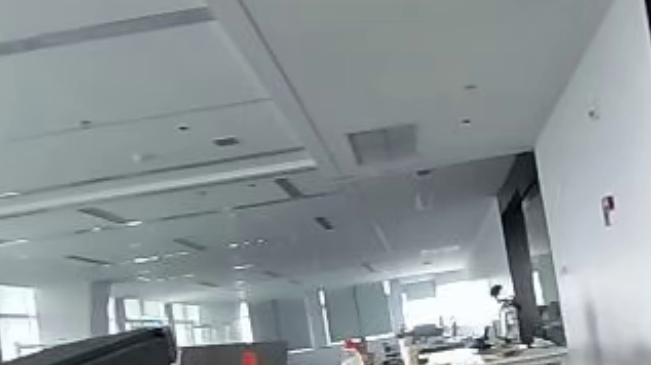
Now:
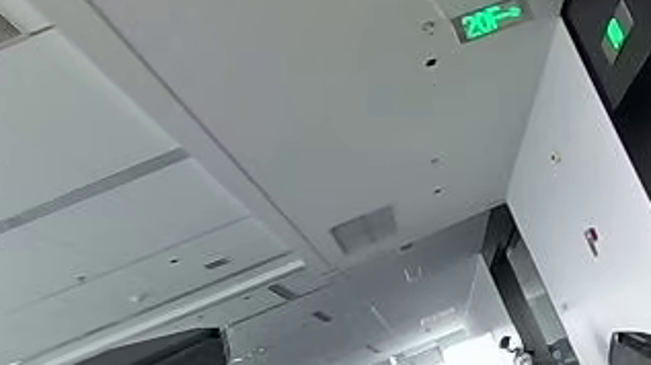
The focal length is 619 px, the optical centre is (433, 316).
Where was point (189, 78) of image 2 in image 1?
out of view
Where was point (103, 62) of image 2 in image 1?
out of view
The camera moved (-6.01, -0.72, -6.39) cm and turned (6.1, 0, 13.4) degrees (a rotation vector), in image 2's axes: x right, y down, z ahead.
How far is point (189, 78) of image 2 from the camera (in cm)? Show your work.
In image 1: out of view, so can't triangulate
Depth by eye ≈ 243.0 cm
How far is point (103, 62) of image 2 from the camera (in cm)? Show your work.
In image 1: out of view, so can't triangulate
Depth by eye ≈ 218.0 cm
